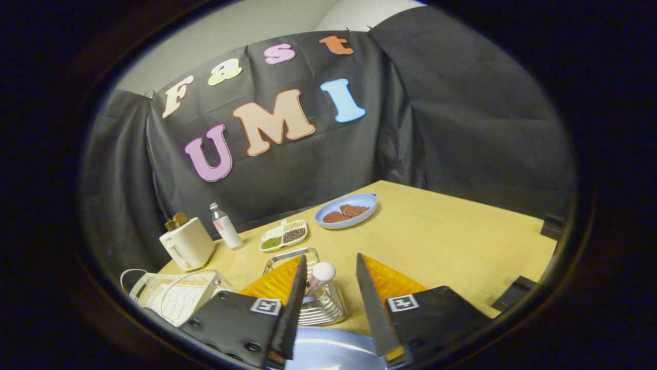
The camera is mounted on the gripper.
Q: Would the spot at pixel [231, 241] be farther from the viewpoint than the spot at pixel [431, 90]? True or false?
A: false
Q: Would the spot at pixel [195, 240] be farther from the viewpoint than the spot at pixel [223, 121]? True or false?
A: false
Q: Would the spot at pixel [219, 242] be farther from the viewpoint than the spot at pixel [360, 215]? True or false?
A: true
Q: How far into the scene is the spot at pixel [454, 145], counting from the camera? Answer in inches.
A: 25.9 inches
